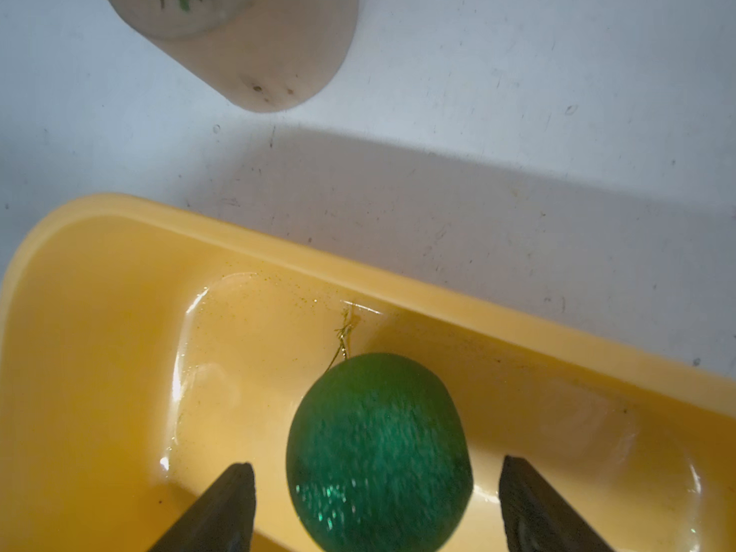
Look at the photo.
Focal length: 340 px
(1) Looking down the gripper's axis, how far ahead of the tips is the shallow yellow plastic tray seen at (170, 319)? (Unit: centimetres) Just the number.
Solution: 7.0
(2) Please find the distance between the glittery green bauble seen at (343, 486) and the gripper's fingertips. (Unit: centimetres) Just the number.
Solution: 0.7
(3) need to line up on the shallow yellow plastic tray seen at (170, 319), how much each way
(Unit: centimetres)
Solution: left 8.7, then up 0.5
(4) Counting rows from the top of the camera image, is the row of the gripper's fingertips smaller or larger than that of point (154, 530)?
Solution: smaller
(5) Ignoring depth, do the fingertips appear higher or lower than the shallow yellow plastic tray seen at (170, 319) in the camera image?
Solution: lower
